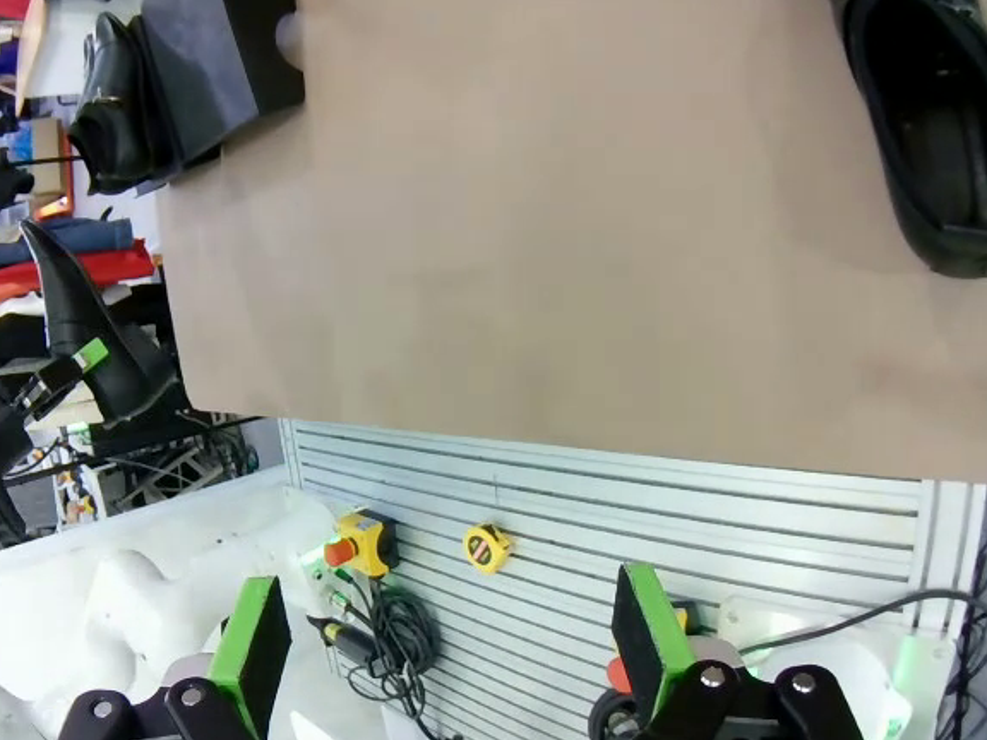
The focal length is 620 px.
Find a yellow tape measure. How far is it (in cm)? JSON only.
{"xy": [484, 543], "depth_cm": 76.0}
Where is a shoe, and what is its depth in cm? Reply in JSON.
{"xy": [110, 136], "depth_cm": 68.2}
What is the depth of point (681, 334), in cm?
39.2
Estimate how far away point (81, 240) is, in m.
1.598
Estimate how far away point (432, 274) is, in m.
0.548
